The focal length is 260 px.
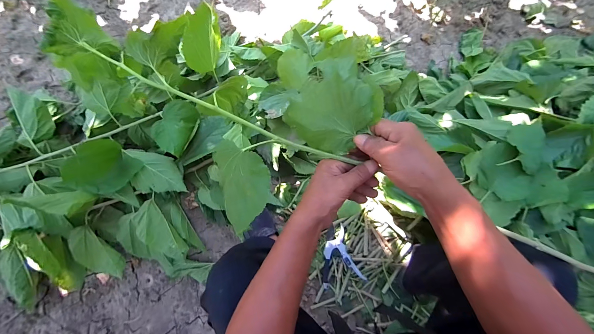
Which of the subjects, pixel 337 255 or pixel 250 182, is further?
pixel 337 255

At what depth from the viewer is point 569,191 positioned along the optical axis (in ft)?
1.91

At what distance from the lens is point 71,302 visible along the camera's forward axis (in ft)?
2.66

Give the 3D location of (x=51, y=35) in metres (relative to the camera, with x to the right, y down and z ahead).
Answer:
(-0.509, -0.273, 0.532)

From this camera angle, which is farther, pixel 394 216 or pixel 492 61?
pixel 492 61

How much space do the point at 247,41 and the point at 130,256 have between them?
938 mm

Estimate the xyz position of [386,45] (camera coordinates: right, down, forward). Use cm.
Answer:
(38.1, -51.5, 108.8)

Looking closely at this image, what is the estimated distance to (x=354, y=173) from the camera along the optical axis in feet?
1.13

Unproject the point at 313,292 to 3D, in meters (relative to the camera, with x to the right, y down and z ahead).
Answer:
(0.050, 0.387, 0.793)

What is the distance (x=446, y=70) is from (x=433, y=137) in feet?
1.48

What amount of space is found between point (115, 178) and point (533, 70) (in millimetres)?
1408

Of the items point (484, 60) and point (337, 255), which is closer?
point (337, 255)

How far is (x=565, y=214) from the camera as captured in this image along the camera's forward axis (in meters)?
0.60

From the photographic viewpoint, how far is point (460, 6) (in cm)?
115.6

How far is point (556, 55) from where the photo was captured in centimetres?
105.4

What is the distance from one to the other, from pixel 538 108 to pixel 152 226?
3.725 feet

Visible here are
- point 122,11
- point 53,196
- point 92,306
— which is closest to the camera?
point 53,196

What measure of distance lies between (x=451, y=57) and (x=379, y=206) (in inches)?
29.54

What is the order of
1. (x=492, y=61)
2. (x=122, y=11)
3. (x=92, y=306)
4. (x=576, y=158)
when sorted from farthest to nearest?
1. (x=122, y=11)
2. (x=492, y=61)
3. (x=92, y=306)
4. (x=576, y=158)

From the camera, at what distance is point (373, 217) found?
803 millimetres

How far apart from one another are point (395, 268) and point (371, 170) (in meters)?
0.59

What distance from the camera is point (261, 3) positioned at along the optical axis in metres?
1.18

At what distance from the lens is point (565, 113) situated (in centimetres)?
69.9
